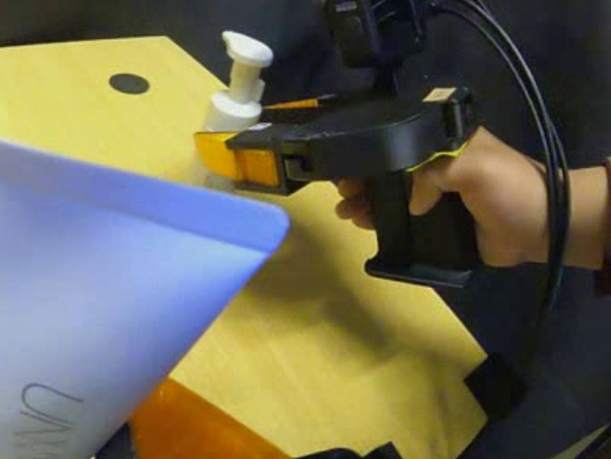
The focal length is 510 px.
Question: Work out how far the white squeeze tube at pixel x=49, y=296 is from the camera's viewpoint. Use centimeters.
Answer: 5.6cm

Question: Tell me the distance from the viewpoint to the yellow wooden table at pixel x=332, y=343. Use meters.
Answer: 0.420m

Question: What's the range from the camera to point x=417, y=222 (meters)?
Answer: 0.307m

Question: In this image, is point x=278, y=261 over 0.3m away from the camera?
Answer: Yes

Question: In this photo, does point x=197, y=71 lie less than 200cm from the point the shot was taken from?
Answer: Yes

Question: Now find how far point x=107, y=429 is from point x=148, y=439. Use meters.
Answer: 0.016m

